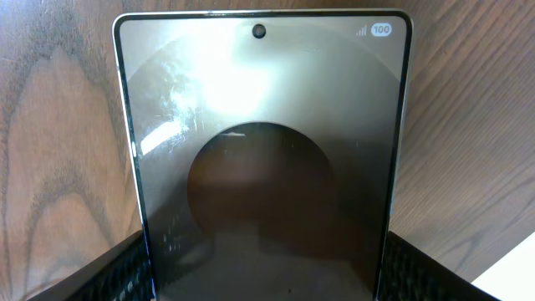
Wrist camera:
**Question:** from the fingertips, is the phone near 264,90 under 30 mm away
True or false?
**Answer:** False.

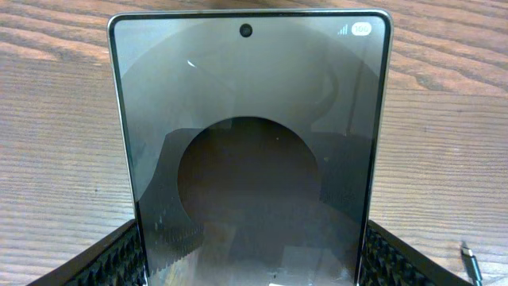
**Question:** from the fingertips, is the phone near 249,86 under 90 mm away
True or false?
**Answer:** True.

